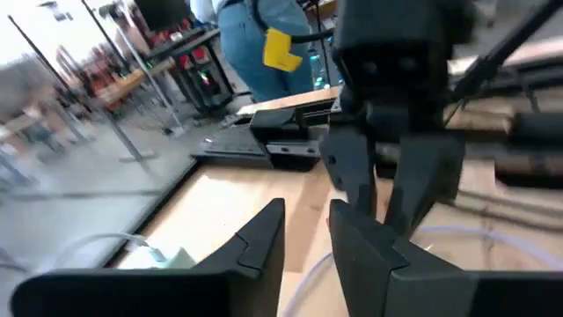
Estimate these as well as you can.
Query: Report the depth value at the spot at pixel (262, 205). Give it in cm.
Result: The spot at pixel (262, 205) appears at a camera distance of 44.4 cm.
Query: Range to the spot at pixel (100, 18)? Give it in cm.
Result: The spot at pixel (100, 18) appears at a camera distance of 339.9 cm.
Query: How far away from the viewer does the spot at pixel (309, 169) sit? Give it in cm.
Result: In camera coordinates, the spot at pixel (309, 169) has a depth of 47.7 cm.
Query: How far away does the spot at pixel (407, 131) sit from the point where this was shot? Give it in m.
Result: The spot at pixel (407, 131) is at a depth of 0.164 m.
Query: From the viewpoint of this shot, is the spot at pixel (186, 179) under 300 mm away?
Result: No.
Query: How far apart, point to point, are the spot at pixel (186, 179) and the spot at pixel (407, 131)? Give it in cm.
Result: The vector from the spot at pixel (186, 179) to the spot at pixel (407, 131) has a length of 52.6 cm.
